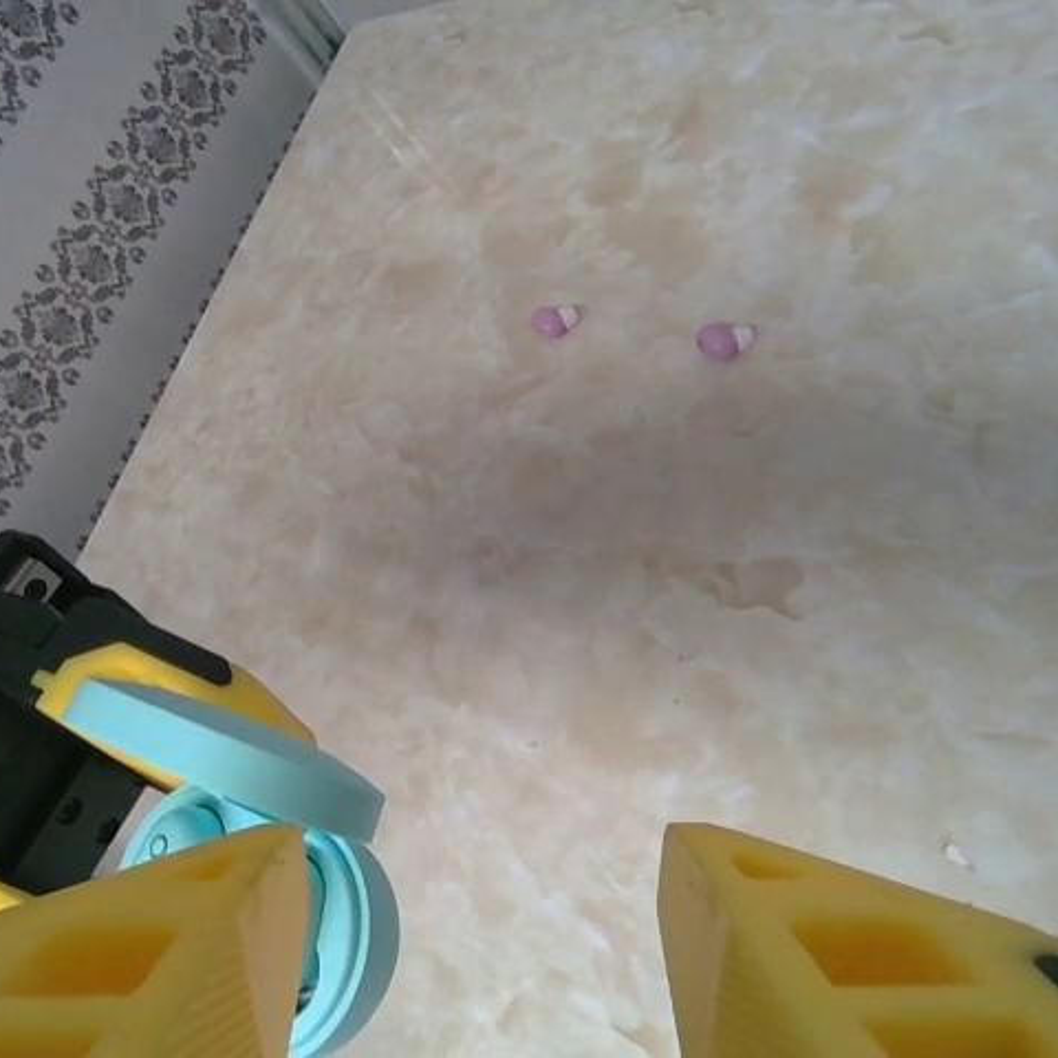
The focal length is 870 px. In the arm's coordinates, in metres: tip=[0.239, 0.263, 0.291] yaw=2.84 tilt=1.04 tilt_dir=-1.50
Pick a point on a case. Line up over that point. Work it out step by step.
Case: at (336, 937)
Going straight down, the gripper lands at: (894, 952)
Offset right in the image ≈ -0.048 m
Offset up in the image ≈ -0.004 m
Image right, in the arm's axes = (cos(yaw), sin(yaw)) = (cos(2.84), sin(2.84)) = (-0.955, 0.297)
Image up, in the arm's axes = (-sin(yaw), cos(yaw)) = (-0.297, -0.955)
Move = offset right · image right + offset up · image up = -0.048 · (-0.955, 0.297) + (-0.004) · (-0.297, -0.955) = (0.047, -0.010) m
Target = tip + move = (0.239, 0.263) + (0.047, -0.010) = (0.286, 0.253) m
Distance to move = √(0.047² + (-0.010)²) = 0.048 m
Already lined up (within 0.02 m)? 0.048 ≥ 0.02, so no
